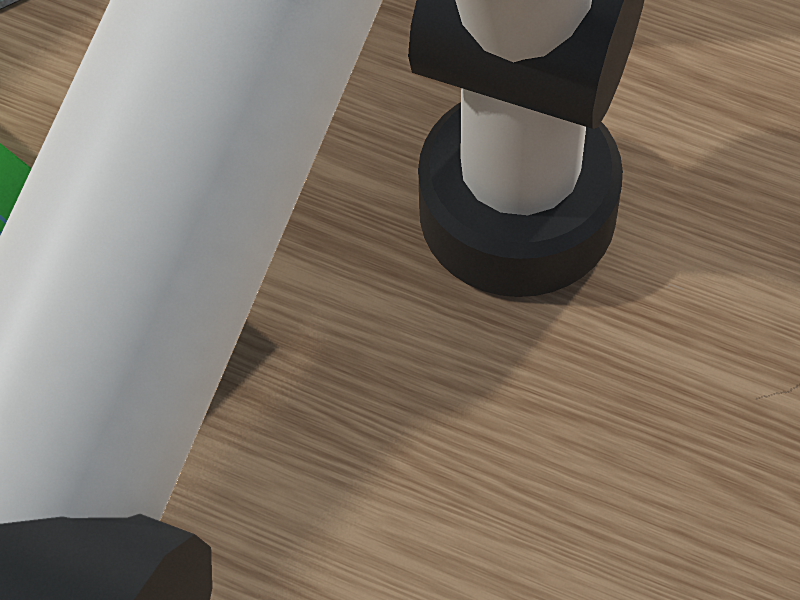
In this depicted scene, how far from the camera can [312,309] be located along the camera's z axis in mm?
632

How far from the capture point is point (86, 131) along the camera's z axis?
27.8cm

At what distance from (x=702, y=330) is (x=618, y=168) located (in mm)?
64

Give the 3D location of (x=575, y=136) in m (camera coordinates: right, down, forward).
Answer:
(0.057, -0.053, 0.579)

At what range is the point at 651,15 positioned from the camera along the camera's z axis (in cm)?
69.0

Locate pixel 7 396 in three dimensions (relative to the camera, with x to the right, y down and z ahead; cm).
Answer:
(-5.8, 1.4, 26.5)

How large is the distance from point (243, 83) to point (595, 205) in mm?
343

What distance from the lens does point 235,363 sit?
62.2 cm

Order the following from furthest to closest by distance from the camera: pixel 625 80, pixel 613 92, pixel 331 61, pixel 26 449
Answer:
pixel 625 80 → pixel 613 92 → pixel 331 61 → pixel 26 449

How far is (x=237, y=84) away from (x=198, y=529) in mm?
336

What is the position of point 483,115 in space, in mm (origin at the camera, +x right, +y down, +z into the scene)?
(27, -59, 565)

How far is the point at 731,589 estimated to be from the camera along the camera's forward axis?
1.897 ft

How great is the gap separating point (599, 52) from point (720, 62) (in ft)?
0.58

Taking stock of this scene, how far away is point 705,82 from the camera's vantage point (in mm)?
674

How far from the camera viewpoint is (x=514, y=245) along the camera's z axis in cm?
60.3

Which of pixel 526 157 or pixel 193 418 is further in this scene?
pixel 526 157

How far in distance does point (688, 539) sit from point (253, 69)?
34.9 cm

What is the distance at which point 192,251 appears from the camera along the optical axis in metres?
0.27

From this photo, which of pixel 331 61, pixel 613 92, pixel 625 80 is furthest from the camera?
pixel 625 80

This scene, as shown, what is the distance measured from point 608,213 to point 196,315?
35.3cm

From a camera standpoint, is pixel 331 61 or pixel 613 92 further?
pixel 613 92

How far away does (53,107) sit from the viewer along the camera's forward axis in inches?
26.63

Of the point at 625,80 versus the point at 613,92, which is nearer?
the point at 613,92
